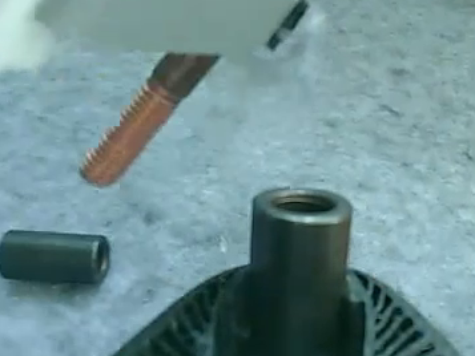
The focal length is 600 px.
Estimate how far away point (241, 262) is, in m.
0.230
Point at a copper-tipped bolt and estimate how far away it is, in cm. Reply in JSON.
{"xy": [180, 72], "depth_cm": 12.9}
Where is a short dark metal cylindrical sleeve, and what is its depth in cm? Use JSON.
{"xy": [32, 255], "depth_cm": 21.2}
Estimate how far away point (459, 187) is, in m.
0.263
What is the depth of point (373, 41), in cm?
33.2
